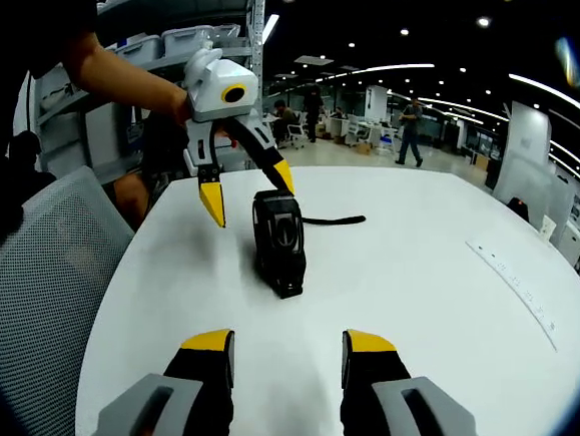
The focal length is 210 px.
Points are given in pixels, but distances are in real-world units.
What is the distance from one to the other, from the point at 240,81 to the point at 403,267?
0.975 ft

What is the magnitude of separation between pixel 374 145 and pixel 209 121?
4864 mm

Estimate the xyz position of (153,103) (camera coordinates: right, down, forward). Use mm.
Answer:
(-191, -164, 222)

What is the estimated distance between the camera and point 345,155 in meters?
3.970

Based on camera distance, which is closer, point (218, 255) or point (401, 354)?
point (401, 354)

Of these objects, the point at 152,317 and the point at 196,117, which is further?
the point at 196,117

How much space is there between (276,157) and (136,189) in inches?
38.05

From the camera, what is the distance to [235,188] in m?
0.471

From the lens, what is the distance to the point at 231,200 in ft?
1.350

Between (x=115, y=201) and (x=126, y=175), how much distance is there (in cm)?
15.4

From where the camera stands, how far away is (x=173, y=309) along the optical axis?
18.0cm

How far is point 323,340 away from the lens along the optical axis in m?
0.163

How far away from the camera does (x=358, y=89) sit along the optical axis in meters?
5.192

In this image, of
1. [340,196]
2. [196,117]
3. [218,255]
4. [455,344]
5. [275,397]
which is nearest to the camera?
[275,397]

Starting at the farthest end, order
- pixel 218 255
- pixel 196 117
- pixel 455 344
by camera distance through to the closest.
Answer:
pixel 218 255
pixel 196 117
pixel 455 344

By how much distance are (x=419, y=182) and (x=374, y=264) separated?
0.500 meters

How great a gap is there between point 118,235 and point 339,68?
253.10 inches

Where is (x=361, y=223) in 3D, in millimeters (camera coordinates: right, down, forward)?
(121, 8, 348)

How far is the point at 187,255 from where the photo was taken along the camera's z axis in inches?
10.18

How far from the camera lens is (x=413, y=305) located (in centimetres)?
19.3

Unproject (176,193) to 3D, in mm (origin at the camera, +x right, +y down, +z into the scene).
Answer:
(-267, -59, 449)

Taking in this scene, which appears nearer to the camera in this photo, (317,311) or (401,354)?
(401,354)

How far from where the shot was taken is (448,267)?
0.245 meters
